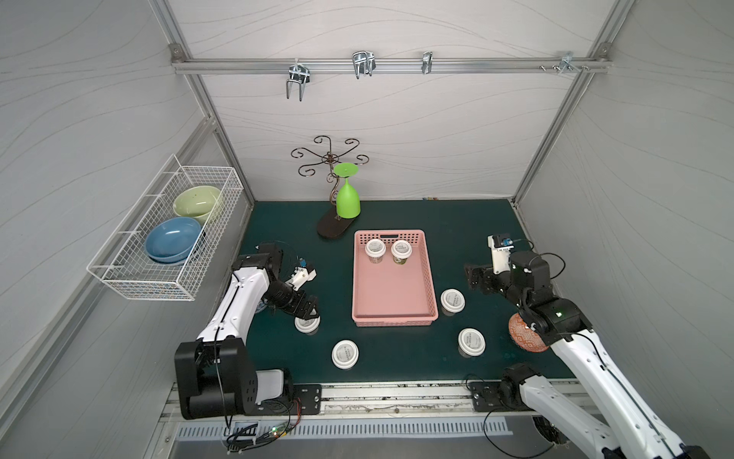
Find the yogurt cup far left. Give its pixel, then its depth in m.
(375, 248), 0.992 m
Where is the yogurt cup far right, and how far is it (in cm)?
(401, 249), 99.7 cm
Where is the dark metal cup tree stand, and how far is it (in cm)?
(332, 225), 112.5 cm
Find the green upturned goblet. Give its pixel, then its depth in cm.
(346, 207), 93.1 cm
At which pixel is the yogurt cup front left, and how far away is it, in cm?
(345, 354), 76.5 cm
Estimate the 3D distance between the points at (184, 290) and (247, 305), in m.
0.170
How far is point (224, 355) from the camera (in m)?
0.408
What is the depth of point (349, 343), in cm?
77.6
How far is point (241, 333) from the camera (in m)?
0.463
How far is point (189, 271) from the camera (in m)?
0.587
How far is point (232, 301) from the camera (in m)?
0.496
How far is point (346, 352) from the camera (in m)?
0.769
